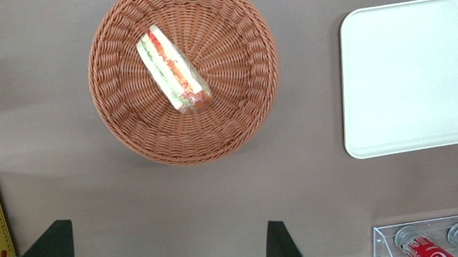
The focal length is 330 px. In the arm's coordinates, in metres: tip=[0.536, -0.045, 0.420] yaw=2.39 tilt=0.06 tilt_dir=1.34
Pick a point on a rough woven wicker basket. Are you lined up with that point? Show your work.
Rough woven wicker basket: at (210, 21)
Spot straight below the gripper: (180, 113)
Error right in the image ≈ 0.050 m
Error up in the image ≈ 0.126 m
Image right, in the arm's axes = (cos(yaw), sin(yaw)) = (cos(2.39), sin(2.39)) = (-0.731, 0.683)
Image up, in the arm's axes = (-sin(yaw), cos(yaw)) = (-0.683, -0.731)
Move = error right * image right + error up * image up = 0.050 * (-0.731, 0.683) + 0.126 * (-0.683, -0.731) = (-0.123, -0.058) m
Target = tip + move = (0.536, -0.045) + (-0.123, -0.058) = (0.413, -0.103) m
Distance to move = sqrt((-0.123)^2 + (-0.058)^2) = 0.136 m
Lined up (within 0.02 m)? 0.136 >= 0.02, so no
